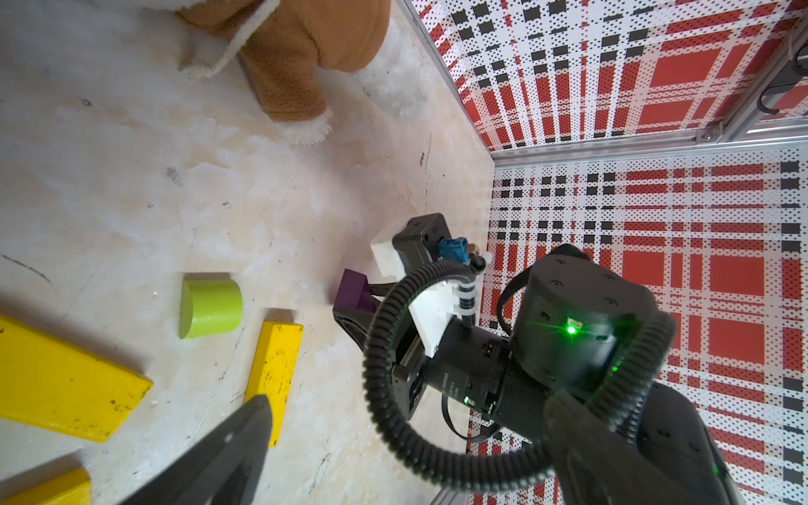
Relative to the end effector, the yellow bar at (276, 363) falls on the left.
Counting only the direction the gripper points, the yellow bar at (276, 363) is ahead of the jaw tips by 10 cm.
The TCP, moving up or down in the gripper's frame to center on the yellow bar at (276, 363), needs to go 9 cm down.
